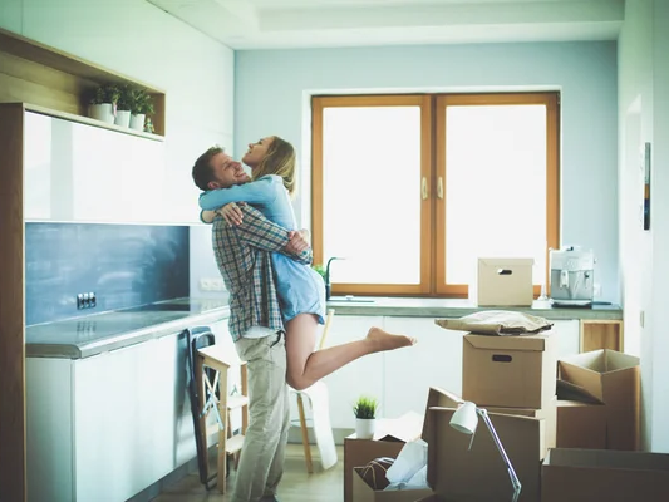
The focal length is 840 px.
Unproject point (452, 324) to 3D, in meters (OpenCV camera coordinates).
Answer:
(0.43, 0.26, 3.04)

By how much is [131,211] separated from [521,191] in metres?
2.72

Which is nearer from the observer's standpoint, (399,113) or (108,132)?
(108,132)

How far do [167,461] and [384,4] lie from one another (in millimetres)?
2890

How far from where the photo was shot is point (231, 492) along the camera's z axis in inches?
168

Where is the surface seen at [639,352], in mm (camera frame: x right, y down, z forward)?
(1550, 514, 4294)

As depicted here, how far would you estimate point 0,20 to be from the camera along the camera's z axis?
310 cm

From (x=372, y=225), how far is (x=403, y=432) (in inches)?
104

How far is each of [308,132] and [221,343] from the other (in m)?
1.74

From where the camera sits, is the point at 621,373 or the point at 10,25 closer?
the point at 10,25

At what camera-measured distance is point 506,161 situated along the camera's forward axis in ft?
18.5

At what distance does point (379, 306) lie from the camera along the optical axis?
16.7ft

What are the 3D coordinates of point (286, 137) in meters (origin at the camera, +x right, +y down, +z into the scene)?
(-0.32, -0.76, 5.67)

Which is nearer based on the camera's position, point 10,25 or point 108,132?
point 10,25

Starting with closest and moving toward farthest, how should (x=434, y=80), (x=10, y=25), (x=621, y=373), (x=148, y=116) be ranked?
(x=10, y=25)
(x=621, y=373)
(x=148, y=116)
(x=434, y=80)

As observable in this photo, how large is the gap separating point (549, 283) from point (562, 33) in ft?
5.30

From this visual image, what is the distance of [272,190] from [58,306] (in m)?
1.30

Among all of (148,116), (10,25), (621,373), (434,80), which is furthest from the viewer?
(434,80)

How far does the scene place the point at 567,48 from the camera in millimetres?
5430

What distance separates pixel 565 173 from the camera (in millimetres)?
5426

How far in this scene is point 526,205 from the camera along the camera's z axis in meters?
5.64

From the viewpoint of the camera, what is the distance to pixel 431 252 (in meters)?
5.72

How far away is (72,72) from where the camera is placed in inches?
157
